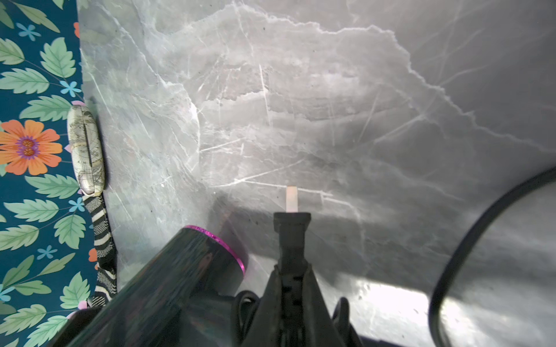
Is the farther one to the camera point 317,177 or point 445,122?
point 317,177

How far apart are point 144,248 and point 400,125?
37.3cm

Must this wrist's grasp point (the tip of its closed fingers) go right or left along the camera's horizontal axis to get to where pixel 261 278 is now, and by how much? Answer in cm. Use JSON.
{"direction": "left", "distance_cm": 2.4}

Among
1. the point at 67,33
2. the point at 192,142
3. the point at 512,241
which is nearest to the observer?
the point at 512,241

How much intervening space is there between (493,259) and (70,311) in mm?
766

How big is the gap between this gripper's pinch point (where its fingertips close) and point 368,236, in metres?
0.063

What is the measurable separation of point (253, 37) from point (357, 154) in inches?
5.01

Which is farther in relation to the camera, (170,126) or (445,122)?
(170,126)

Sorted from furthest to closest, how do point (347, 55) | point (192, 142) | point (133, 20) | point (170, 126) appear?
point (133, 20) → point (170, 126) → point (192, 142) → point (347, 55)

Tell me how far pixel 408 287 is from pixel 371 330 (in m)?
0.041

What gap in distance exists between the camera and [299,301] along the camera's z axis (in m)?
0.073

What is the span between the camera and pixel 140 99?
0.912 feet

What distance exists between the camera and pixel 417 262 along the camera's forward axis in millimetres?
116

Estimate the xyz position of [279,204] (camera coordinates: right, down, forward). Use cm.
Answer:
(-0.6, 2.8, 16.3)

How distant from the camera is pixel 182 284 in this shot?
136mm

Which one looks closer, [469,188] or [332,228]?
[469,188]

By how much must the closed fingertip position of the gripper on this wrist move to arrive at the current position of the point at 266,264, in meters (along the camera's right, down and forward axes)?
(-0.018, 0.030, 0.080)

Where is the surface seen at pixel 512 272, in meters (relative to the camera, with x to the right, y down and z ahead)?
(0.110, 0.048, 0.095)

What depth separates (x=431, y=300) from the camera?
11.3 centimetres

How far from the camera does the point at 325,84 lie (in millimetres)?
137

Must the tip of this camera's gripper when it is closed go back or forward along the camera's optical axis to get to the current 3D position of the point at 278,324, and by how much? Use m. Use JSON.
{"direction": "back", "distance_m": 0.028}

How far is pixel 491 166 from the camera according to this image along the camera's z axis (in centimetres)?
9.6

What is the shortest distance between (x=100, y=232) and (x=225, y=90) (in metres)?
0.420

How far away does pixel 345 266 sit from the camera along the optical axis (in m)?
0.138

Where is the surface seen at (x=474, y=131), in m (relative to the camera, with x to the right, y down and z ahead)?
(0.095, -0.018, 0.099)

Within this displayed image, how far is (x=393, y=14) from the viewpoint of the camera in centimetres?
11.3

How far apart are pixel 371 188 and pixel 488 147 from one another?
58 mm
